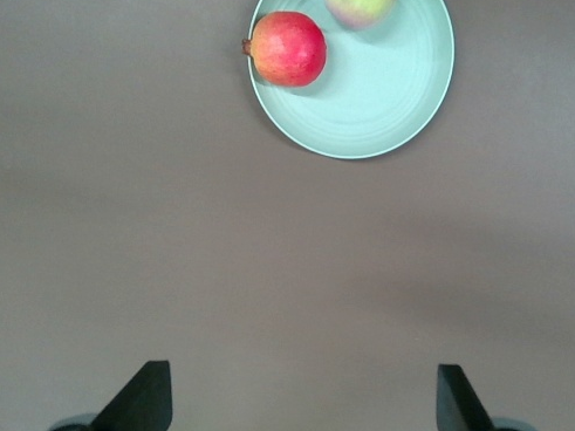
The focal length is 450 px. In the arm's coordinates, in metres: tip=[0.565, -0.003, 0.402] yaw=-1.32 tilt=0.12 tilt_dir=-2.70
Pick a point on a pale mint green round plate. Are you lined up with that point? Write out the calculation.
Pale mint green round plate: pixel (383, 83)
Spot straight below the gripper: (317, 180)
Gap right in the image ≈ 0.080 m
Gap up in the image ≈ 0.114 m
Image right, in the arm's axes = (cos(yaw), sin(yaw)) = (cos(-1.32), sin(-1.32)) = (0.248, -0.969)
Image up, in the arm's axes = (-sin(yaw), cos(yaw)) = (0.969, 0.248)
Move = gap right × image right + gap up × image up = 0.080 × (0.248, -0.969) + 0.114 × (0.969, 0.248) = (0.130, -0.049) m
New position = tip + move = (0.565, -0.003) + (0.130, -0.049) = (0.695, -0.052) m
Distance to move = √(0.130² + (-0.049)²) = 0.139 m
Lined up (within 0.02 m)? 0.139 ≥ 0.02, so no
